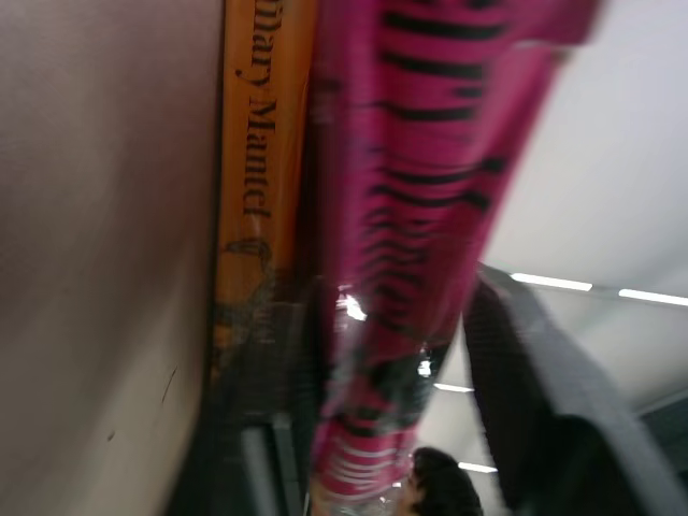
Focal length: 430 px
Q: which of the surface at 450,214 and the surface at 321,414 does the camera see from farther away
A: surface at 321,414
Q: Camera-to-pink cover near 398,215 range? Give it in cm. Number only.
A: 6
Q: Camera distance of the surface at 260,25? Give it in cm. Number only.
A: 8
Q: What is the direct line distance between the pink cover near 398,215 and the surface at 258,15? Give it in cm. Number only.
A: 5
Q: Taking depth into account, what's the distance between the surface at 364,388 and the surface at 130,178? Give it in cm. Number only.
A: 6
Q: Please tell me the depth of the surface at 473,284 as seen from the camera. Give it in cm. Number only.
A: 7
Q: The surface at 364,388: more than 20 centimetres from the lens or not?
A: No.
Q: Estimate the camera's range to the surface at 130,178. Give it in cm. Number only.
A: 7
